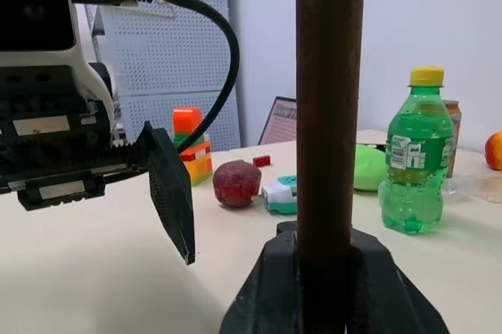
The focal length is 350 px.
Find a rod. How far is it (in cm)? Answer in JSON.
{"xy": [330, 20], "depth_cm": 6.5}
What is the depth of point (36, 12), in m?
0.131
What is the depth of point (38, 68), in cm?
14.2
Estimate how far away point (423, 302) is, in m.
0.066
